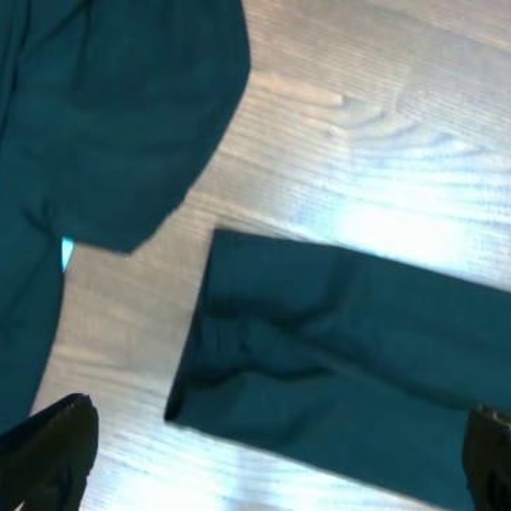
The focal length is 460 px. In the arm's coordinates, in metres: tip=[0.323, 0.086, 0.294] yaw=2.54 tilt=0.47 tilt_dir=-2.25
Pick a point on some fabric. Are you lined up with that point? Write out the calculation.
Fabric: pixel (349, 348)
Where the gripper would land: (267, 301)
Offset right in the image: about 0.071 m
Offset up in the image: about -0.040 m
Image right, in the arm's axes = (cos(yaw), sin(yaw)) = (cos(2.54), sin(2.54)) = (-0.824, 0.566)
Image up, in the arm's axes = (-sin(yaw), cos(yaw)) = (-0.566, -0.824)
Move = offset right * image right + offset up * image up = 0.071 * (-0.824, 0.566) + (-0.040) * (-0.566, -0.824) = (-0.036, 0.073) m
New position = tip + move = (0.323, 0.086) + (-0.036, 0.073) = (0.287, 0.159) m
Distance to move = sqrt((-0.036)^2 + 0.073^2) = 0.081 m
Lined up (within 0.02 m)? 0.081 >= 0.02, so no
